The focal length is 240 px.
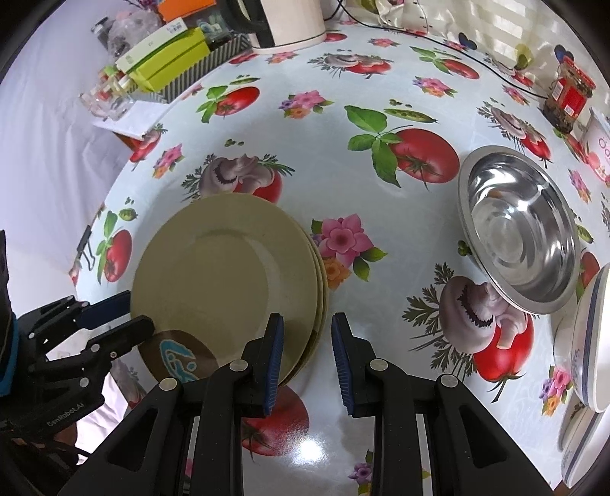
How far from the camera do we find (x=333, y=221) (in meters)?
0.171

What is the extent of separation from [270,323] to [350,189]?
0.122 meters

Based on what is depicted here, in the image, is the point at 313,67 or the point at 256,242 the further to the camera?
the point at 313,67

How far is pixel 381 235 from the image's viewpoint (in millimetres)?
160

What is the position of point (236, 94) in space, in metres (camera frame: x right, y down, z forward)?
(-0.094, -0.230, 0.258)

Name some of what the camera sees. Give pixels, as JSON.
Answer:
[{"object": "steel bowl", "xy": [522, 233]}]

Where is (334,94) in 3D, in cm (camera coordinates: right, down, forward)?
(3.5, -18.7, 21.7)

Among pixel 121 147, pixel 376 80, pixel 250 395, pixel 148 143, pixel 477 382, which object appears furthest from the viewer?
pixel 121 147

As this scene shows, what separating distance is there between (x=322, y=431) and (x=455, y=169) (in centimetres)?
23.1

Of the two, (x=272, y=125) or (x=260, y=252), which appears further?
(x=272, y=125)

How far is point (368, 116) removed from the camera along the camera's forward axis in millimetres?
197

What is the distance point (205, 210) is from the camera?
15.0 cm

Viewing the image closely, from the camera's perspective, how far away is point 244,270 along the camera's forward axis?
0.457 ft

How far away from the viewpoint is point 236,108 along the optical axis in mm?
245

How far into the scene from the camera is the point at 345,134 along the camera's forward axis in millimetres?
195

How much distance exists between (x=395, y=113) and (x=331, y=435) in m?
0.287

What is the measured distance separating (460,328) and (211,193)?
237 mm

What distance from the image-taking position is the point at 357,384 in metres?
0.070
